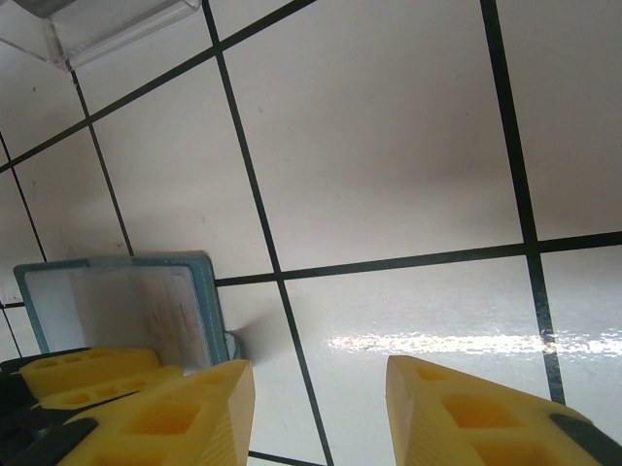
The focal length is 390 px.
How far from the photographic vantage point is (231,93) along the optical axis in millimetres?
161

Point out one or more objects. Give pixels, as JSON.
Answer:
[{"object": "clear box", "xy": [108, 29]}]

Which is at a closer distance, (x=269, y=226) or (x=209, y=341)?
(x=269, y=226)

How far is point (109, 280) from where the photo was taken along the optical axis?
230mm

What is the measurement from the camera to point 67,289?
0.839 ft

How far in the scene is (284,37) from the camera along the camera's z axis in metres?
0.14

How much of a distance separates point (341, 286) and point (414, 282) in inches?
1.19

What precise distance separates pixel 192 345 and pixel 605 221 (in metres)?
0.19

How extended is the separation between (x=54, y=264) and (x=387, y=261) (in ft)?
0.77

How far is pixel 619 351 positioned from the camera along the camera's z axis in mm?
115

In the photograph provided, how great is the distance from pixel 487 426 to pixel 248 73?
144 mm

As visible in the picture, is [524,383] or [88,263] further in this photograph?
[88,263]

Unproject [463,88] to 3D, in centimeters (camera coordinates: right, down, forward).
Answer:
(4.7, -4.6, 11.9)

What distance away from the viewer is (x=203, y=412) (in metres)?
0.07

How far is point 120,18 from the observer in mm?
176

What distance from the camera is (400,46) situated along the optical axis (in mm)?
124

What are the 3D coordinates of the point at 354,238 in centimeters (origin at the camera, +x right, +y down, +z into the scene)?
(1.7, 0.0, 15.0)

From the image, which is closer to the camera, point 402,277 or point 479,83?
point 479,83
